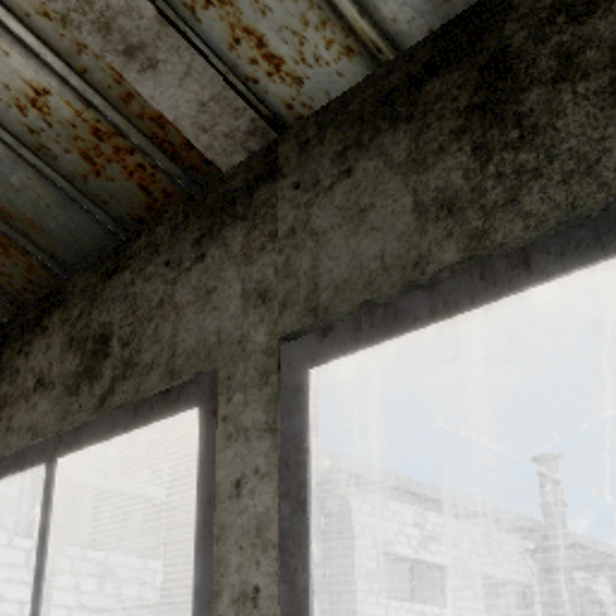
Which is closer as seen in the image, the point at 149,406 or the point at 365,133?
the point at 365,133

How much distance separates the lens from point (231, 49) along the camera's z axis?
1.86 meters

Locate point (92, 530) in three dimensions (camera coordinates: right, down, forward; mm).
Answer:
(-7006, 7224, 23337)

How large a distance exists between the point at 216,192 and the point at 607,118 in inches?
40.5

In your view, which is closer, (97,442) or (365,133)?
(365,133)

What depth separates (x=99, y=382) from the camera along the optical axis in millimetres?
2201

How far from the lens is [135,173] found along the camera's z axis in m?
2.19

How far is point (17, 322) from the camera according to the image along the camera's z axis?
274 centimetres

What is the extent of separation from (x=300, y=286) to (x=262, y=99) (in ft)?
1.66

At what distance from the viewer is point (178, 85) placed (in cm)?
193

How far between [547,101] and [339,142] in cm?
50

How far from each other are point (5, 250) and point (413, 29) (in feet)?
4.96

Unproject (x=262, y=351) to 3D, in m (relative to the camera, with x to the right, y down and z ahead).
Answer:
(-0.11, 0.11, 1.76)

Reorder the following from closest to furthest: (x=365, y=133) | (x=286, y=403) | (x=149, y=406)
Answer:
(x=286, y=403) → (x=365, y=133) → (x=149, y=406)

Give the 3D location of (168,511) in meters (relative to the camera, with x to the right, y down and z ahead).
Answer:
(-2.29, 3.34, 11.96)

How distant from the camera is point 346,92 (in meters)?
1.87

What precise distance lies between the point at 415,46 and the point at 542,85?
36 centimetres

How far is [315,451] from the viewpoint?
5.19ft

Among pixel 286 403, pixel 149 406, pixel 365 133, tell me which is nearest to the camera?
pixel 286 403

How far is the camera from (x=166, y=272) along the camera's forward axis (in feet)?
7.04

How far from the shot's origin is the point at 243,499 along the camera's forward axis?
1.63 metres

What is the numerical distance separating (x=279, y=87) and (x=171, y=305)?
2.02ft
